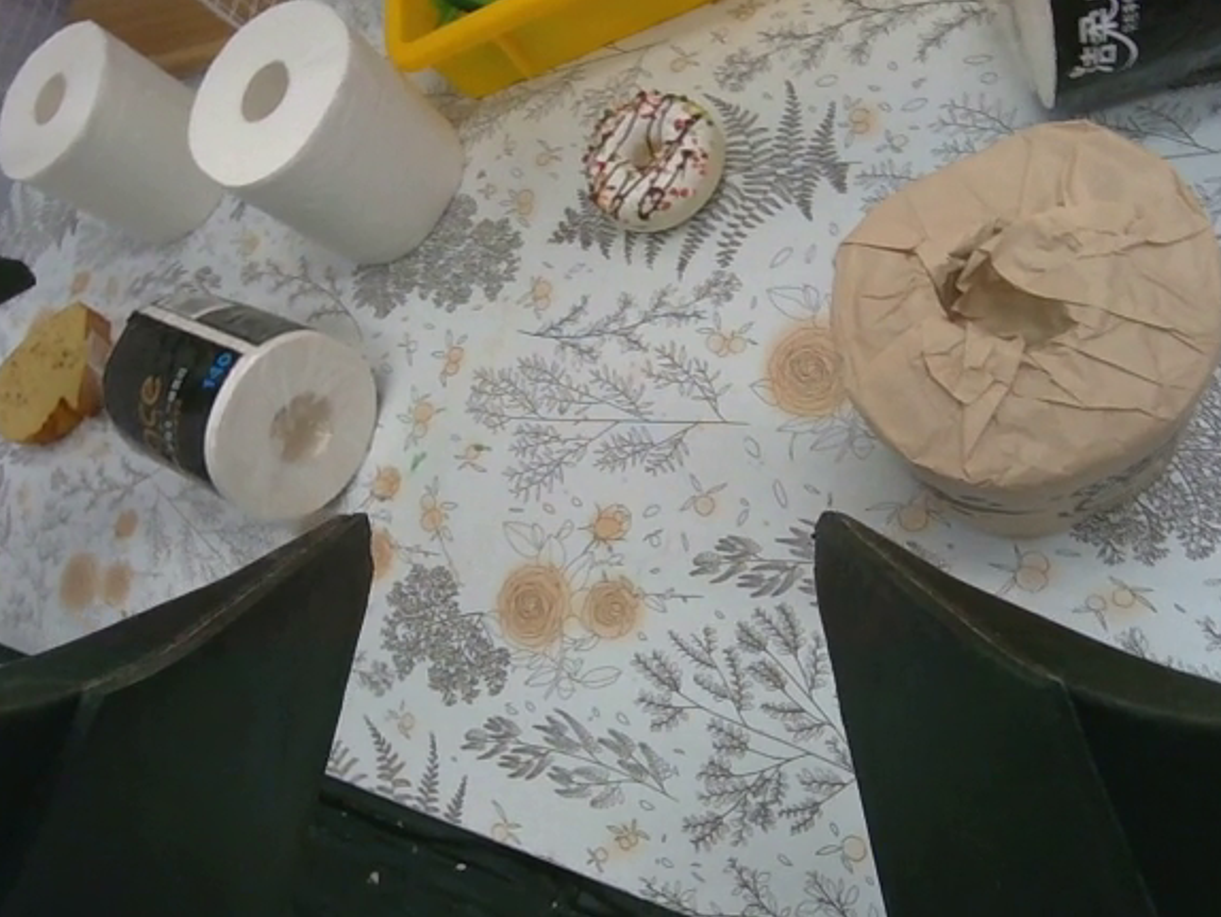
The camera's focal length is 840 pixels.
Q1. Looking at a see-through print of this image from the printed side, is the tan-wrapped paper towel roll at column 1030, row 301 to the right or left of the white roll at column 311, row 128?
A1. Right

Q2. Working rightmost-first in the camera view, which should be grasped before the other, the carried roll at column 241, row 396 or the tan-wrapped paper towel roll at column 1030, row 301?
A2. The tan-wrapped paper towel roll

Q3. If each half of the frame held a separate inventory, which half's inventory, left or right, would be missing the carried roll at column 241, row 396?
A3. Right

Q4. To make the centring error on the white roll at column 311, row 128 worse, should the camera be rotated right or left?
A4. Right

